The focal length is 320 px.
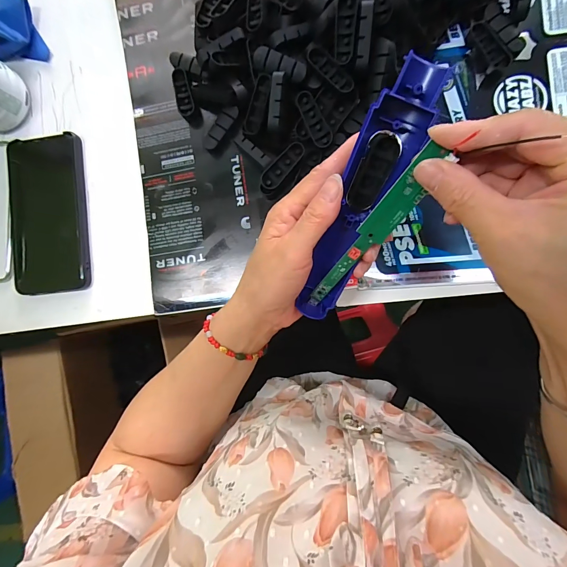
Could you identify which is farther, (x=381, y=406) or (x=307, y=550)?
(x=381, y=406)

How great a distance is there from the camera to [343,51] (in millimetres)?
263

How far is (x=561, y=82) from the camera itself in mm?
277

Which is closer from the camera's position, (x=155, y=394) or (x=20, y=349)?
(x=155, y=394)

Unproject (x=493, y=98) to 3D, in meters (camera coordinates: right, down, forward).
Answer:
(0.186, -0.164, 0.285)

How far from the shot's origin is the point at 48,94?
0.335 meters

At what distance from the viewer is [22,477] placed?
772 mm

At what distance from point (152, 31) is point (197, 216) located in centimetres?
19.3

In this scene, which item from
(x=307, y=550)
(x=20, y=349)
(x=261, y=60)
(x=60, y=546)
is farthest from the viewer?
(x=20, y=349)

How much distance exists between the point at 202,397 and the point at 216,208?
174mm

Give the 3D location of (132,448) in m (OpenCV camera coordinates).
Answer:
(-0.132, 0.144, 0.282)

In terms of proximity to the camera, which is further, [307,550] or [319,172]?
[319,172]

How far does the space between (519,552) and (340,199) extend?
21.4 cm

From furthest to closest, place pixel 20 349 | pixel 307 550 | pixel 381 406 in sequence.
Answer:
pixel 20 349, pixel 381 406, pixel 307 550

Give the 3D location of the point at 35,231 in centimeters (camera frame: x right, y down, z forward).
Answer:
(-30.3, -6.4, 39.3)

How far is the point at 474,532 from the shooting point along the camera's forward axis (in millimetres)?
173

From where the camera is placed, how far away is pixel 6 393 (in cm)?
78.8

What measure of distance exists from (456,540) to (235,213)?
27.9 cm

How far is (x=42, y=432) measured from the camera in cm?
80.1

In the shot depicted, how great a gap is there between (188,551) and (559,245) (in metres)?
0.242

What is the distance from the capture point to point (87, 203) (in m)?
0.323

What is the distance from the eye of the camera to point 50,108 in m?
0.336

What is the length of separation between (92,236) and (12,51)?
20.1 centimetres
